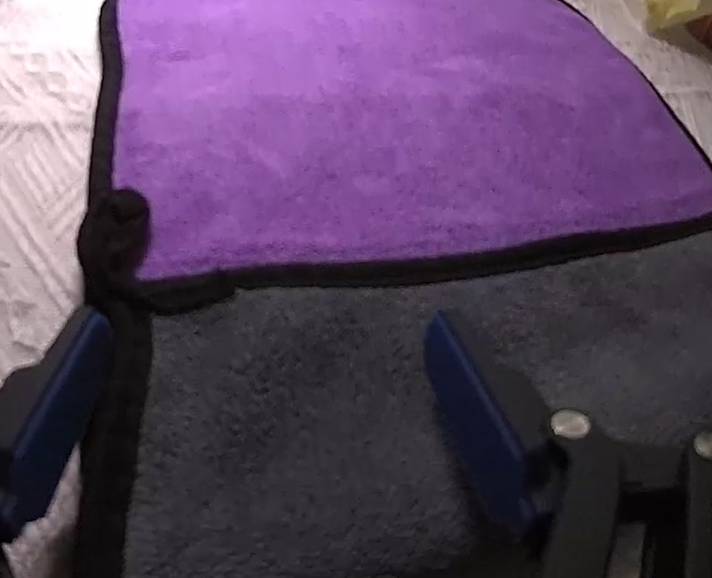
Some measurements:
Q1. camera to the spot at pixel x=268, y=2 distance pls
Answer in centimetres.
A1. about 23.2 cm

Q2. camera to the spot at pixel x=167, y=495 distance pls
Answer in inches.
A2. about 4.1 in

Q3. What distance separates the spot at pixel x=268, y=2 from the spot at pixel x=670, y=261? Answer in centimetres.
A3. about 22.2 cm

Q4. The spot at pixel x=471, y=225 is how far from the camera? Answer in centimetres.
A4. about 17.8 cm

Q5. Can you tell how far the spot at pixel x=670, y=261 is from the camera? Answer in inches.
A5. about 7.3 in

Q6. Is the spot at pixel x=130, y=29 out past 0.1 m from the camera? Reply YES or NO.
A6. YES

